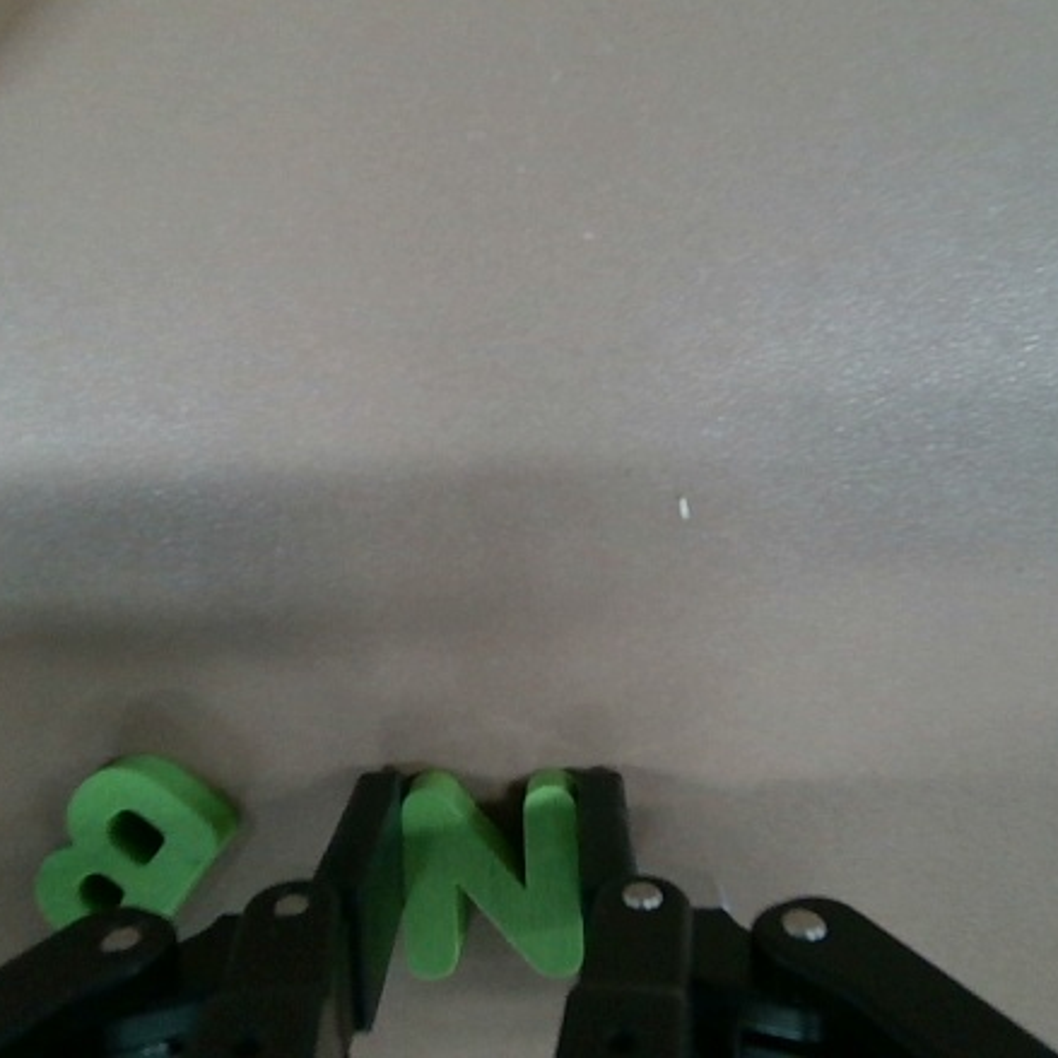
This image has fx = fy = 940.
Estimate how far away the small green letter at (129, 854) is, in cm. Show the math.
Real size ≈ 2.5 cm
Endpoints: (68, 810), (187, 896)
Size in pixels = √((187 − 68)² + (896 − 810)²) = 147 px
Distance = focal length × real size / size in pixels = 940 × 2.5 / 147 = 16.0 cm
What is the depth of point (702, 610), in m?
0.156
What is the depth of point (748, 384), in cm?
15.5
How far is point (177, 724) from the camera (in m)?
0.161
